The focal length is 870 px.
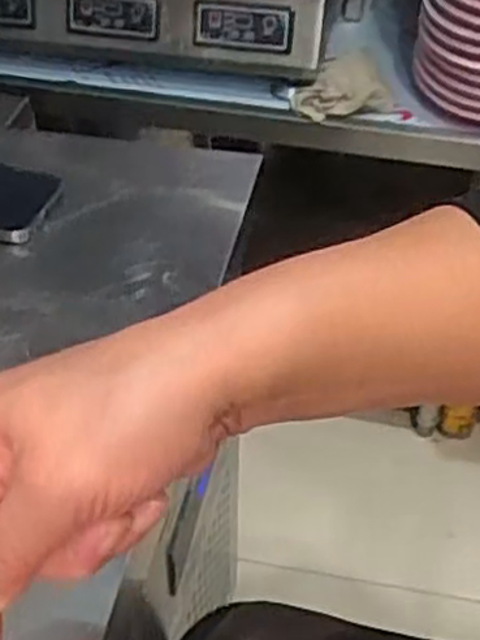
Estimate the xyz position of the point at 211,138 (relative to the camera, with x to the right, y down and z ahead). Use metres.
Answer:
(-0.040, -0.251, 1.205)

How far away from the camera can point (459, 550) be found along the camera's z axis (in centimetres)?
131.7

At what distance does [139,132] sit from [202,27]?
6.40 inches

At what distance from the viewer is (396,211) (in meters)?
1.184

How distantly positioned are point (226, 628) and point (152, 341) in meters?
0.407

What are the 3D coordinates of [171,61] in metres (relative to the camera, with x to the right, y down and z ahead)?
(-0.094, -0.350, 1.182)

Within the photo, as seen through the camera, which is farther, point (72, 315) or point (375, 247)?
point (72, 315)

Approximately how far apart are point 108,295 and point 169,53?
70.1 cm

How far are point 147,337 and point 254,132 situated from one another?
91.0cm

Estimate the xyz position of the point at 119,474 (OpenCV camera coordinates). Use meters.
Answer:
(-0.040, 0.050, 0.283)

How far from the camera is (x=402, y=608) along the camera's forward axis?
129.1 centimetres

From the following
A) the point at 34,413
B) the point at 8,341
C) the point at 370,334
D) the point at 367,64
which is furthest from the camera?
the point at 367,64

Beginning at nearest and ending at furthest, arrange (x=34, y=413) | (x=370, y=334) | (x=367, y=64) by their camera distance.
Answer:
1. (x=34, y=413)
2. (x=370, y=334)
3. (x=367, y=64)

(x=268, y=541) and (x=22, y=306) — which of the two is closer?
(x=22, y=306)

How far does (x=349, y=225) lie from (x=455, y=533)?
0.506m

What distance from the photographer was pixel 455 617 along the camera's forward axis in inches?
50.46

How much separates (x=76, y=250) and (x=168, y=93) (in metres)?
0.636

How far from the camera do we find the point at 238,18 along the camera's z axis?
1139 mm

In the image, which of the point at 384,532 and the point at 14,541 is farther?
the point at 384,532

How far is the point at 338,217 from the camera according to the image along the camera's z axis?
1186 mm

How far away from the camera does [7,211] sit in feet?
2.064

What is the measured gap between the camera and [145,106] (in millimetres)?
1203

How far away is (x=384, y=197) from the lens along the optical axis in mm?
1178
